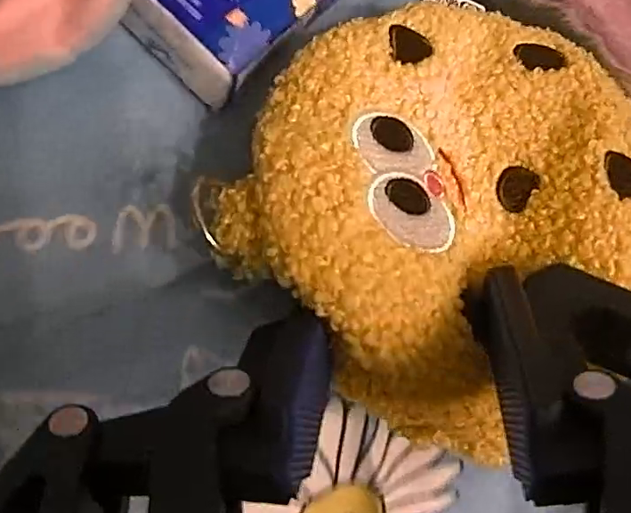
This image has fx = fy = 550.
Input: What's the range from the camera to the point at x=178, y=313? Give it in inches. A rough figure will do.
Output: 6 in
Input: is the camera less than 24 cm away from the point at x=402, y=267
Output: yes
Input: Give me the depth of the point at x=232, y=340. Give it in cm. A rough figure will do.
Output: 14 cm
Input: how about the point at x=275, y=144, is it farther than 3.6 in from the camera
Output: yes
